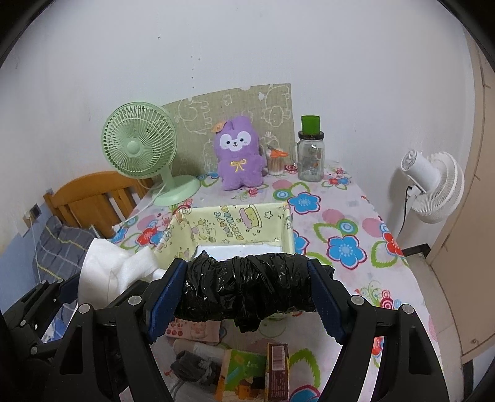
Query: If both were the same real size, which would look smaller in the photo: the plush toy or the barcode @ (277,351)?
Result: the plush toy
Query: With one ping from a sonar on the camera, would it pick up the echo off the barcode after the one off the plush toy?
Result: no
